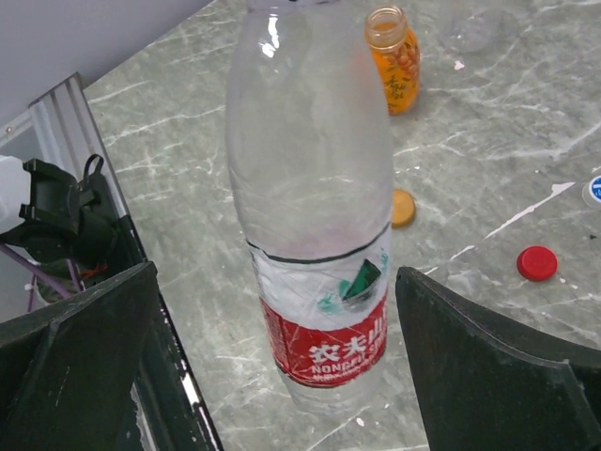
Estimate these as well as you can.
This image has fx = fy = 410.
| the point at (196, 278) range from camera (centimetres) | 47 |
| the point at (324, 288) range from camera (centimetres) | 16 |
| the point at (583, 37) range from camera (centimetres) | 45 |
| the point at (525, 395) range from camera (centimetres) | 7 |
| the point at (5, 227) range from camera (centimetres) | 36 |
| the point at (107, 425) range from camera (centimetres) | 11 |
